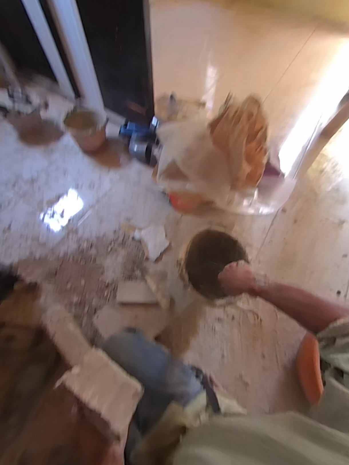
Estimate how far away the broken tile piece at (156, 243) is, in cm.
92.5
